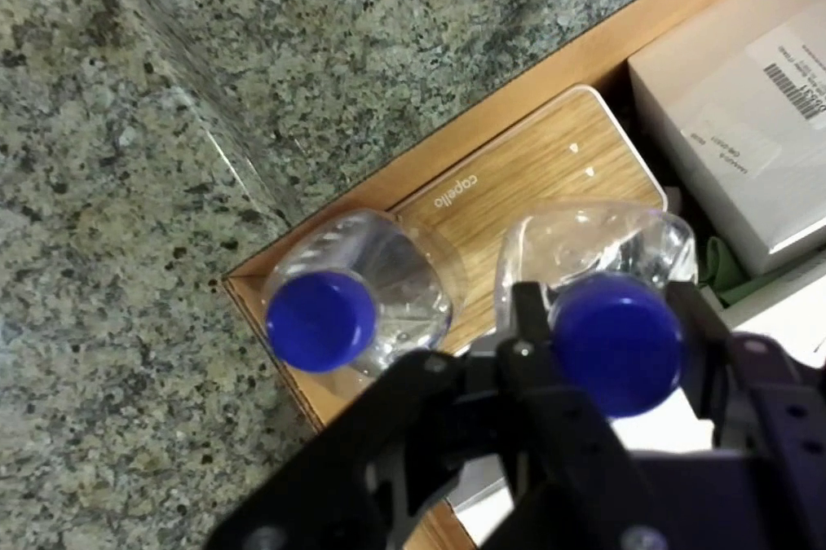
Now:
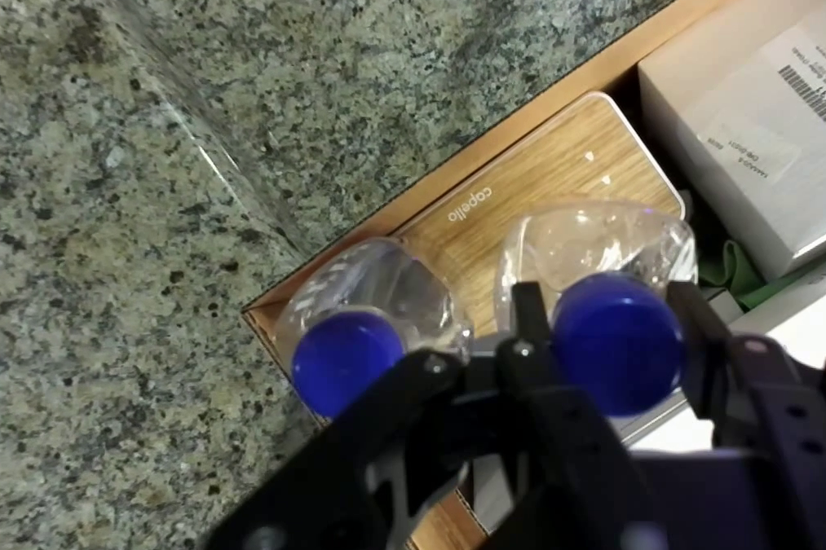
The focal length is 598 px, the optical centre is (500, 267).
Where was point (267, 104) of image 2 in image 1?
[278, 93]
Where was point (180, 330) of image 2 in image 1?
[181, 304]
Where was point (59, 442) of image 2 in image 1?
[66, 406]
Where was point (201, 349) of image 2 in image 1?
[200, 323]
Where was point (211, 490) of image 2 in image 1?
[204, 459]
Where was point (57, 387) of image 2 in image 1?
[65, 353]
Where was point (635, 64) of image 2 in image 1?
[625, 60]
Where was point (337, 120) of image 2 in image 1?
[344, 110]
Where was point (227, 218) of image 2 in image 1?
[229, 198]
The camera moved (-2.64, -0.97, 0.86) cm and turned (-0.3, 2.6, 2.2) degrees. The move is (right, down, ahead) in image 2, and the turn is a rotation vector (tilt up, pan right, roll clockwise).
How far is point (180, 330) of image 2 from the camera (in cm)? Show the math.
In image 1: (181, 304)
Lens distortion: small
Without the rotation = (181, 304) rotated by (0.3, -2.6, -2.2) degrees = (147, 315)
Parallax in x = 147 − 180 = -33 px
Pixels from centre = 147 − 500 = -353 px
Depth = (focal length × move right − pixels from centre × move ahead) / parallax = (598 × (-2.64) − (-353) × 0.86) / (-33) = (-1578.72 − (-303.58)) / (-33) = -1275.14 / (-33) = 38.6 cm
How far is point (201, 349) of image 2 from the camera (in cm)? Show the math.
In image 1: (200, 323)
Lens distortion: small
Without the rotation = (200, 323) rotated by (0.3, -2.6, -2.2) degrees = (168, 333)
Parallax in x = 168 − 201 = -33 px
Pixels from centre = 168 − 500 = -332 px
Depth = (focal length × move right − pixels from centre × move ahead) / parallax = (598 × (-2.64) − (-332) × 0.86) / (-33) = (-1578.72 − (-285.52)) / (-33) = -1293.2 / (-33) = 39.2 cm
